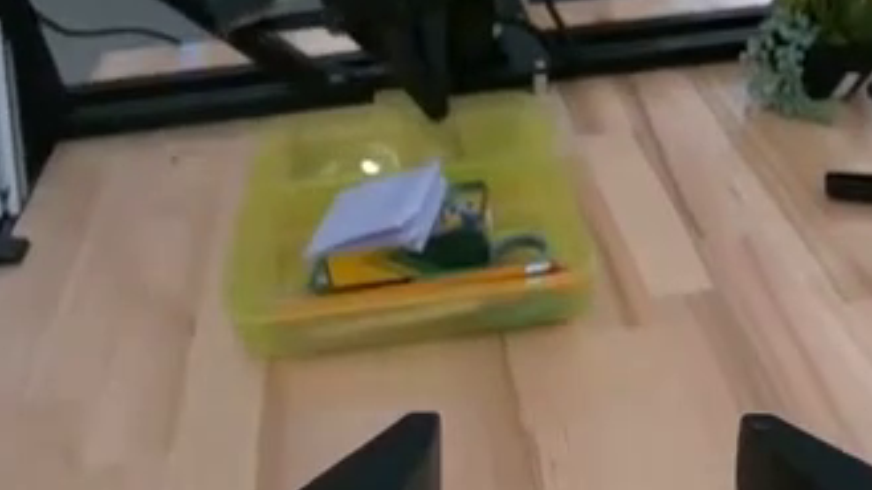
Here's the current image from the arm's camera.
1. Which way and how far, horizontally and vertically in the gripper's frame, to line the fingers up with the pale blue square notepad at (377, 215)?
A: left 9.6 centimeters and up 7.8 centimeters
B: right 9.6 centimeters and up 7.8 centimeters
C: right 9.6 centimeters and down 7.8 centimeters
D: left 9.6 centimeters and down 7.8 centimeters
D
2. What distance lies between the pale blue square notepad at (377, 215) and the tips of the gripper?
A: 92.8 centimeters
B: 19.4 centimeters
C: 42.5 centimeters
C
